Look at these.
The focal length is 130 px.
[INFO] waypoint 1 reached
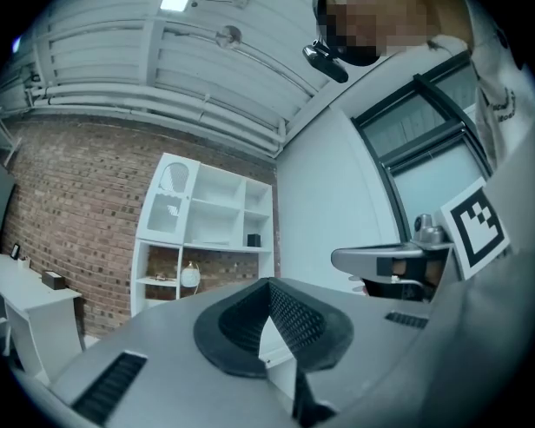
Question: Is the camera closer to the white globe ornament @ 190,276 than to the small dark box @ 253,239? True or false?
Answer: true

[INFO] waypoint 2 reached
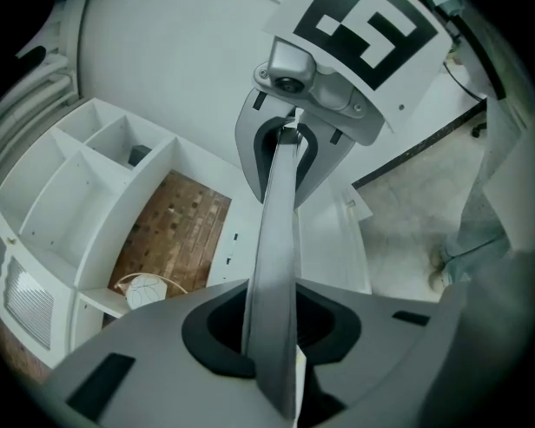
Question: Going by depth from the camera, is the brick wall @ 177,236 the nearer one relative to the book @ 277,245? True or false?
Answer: false

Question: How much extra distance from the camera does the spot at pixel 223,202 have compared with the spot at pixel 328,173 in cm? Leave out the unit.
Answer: 75.9

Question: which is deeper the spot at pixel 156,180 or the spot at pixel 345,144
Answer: spot at pixel 156,180

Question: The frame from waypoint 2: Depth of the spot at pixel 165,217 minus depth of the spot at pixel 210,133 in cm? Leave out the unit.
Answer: -18.8

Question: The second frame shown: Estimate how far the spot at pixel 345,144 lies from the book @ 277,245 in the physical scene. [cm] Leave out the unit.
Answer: 9.3

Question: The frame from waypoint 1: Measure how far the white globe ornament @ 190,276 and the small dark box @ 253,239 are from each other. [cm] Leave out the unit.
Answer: 55.6

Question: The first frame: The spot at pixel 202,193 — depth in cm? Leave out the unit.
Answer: 114.2

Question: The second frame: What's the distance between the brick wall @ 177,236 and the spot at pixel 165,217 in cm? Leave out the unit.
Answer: 12.5

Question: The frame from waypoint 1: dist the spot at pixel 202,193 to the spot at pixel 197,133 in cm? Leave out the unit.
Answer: 84.7

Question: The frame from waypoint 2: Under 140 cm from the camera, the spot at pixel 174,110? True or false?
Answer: true

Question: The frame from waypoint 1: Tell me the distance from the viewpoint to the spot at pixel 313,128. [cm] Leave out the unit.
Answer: 139.1

